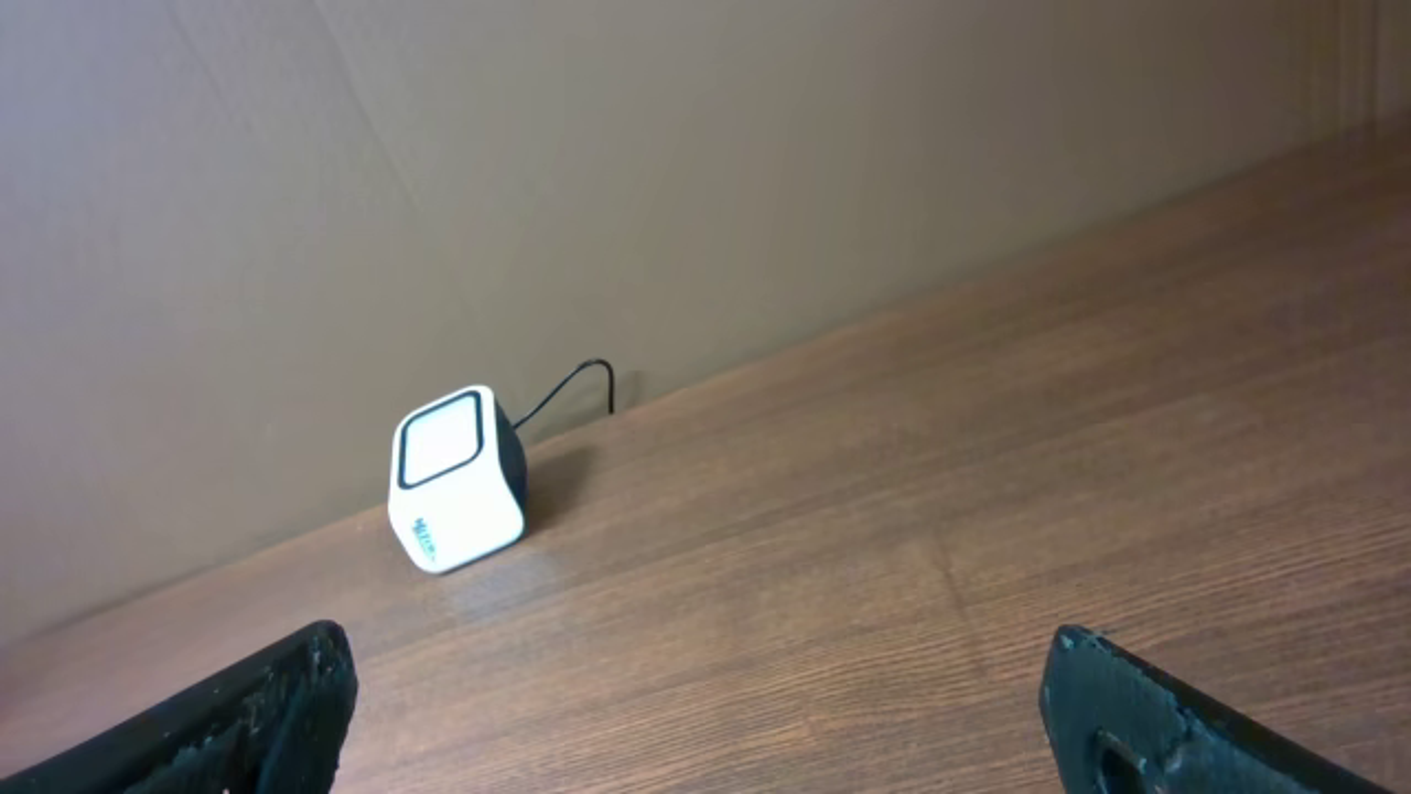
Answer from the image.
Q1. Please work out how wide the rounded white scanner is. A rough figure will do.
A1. 4 inches

